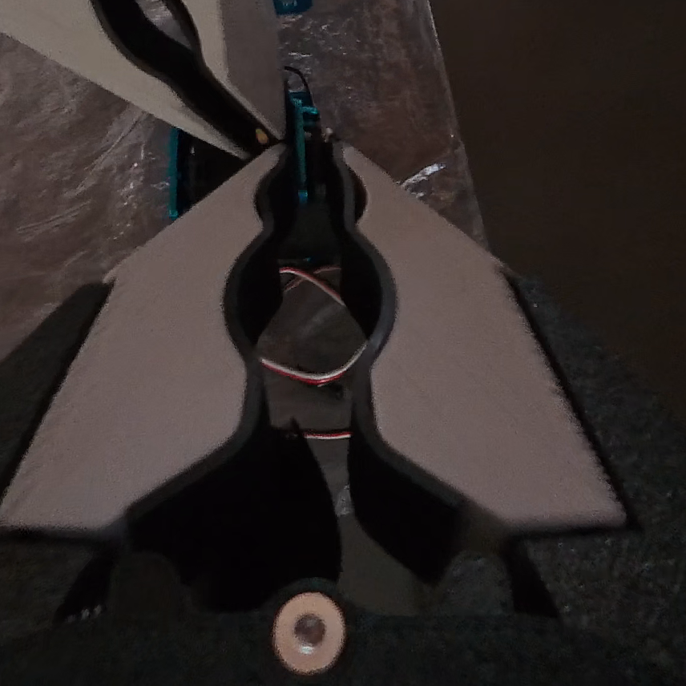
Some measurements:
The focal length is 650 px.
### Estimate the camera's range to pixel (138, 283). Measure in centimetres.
9.3 cm

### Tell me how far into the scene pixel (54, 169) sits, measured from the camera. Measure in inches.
8.2 in

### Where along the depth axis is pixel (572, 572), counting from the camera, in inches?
2.6 in

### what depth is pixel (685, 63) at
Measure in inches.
8.1 in

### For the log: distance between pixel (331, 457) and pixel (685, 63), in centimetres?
17.2 cm

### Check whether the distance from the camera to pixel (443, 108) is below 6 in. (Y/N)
N

